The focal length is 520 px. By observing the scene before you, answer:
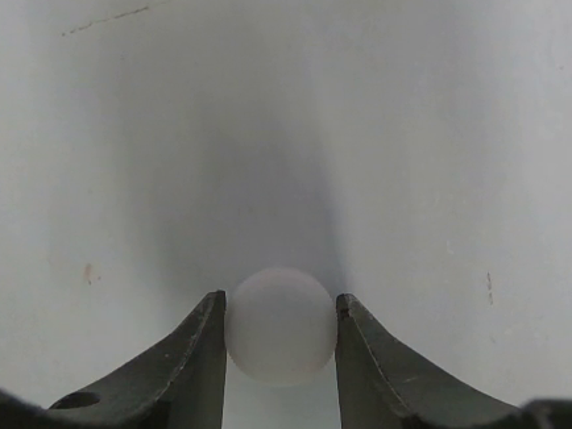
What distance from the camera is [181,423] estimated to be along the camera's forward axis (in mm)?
78

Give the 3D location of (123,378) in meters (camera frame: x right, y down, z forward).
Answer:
(-0.028, 0.028, 0.085)

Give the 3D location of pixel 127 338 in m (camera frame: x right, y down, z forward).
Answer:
(-0.049, 0.038, 0.156)

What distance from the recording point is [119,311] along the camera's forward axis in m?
0.155

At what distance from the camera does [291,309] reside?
14.1 cm

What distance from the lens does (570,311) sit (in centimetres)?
14.6

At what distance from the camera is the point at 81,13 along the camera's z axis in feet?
0.490

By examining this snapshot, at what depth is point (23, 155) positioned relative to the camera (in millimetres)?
154

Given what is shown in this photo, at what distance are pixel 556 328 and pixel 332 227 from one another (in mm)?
71

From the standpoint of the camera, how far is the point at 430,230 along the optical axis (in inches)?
5.78

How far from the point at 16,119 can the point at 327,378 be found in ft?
0.394

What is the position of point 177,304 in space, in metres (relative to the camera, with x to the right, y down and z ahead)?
(-0.033, 0.027, 0.154)

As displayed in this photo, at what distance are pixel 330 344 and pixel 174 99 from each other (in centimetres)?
8.2

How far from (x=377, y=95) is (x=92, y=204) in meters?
0.088

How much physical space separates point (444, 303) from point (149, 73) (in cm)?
10.8

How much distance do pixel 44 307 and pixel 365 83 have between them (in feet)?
0.384

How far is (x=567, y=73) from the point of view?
14.1 centimetres

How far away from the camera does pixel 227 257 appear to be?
0.497ft
